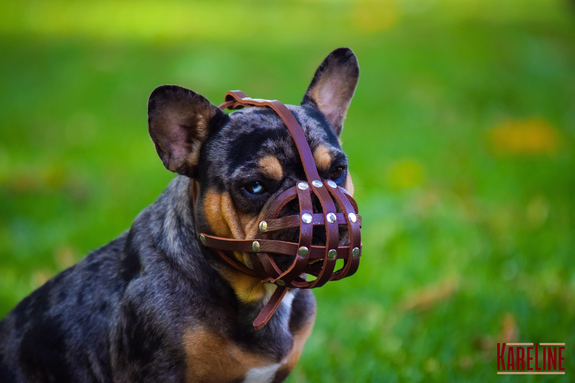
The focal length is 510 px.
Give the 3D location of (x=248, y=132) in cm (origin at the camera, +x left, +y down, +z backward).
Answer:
(21, -32, -278)

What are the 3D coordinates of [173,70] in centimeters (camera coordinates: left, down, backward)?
(243, -258, -1082)

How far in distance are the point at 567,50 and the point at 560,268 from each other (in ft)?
28.7

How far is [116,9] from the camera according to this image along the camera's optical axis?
15148 millimetres

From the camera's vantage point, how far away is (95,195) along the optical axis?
6.84 metres

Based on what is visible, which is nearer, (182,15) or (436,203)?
(436,203)

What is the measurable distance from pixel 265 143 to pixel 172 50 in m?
10.1

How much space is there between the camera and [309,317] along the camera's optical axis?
3.19m

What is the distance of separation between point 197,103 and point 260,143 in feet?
1.36

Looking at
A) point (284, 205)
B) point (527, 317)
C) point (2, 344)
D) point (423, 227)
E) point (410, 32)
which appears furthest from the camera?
point (410, 32)

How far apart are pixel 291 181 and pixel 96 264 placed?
1380 millimetres

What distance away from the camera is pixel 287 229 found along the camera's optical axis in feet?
8.18

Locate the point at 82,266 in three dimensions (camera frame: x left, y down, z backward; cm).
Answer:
(127, 46, -316)

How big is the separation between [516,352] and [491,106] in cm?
656

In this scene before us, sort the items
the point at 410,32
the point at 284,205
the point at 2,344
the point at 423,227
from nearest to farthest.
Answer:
the point at 284,205 < the point at 2,344 < the point at 423,227 < the point at 410,32

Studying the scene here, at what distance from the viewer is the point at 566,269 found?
524cm

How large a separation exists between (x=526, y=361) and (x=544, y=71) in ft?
29.4

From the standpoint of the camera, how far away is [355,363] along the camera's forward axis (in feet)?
13.5

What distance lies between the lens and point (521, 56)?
38.0 feet

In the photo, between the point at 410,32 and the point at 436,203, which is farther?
the point at 410,32

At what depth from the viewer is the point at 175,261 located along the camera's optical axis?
279cm

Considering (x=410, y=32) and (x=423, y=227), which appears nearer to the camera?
(x=423, y=227)

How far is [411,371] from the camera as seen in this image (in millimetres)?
3928
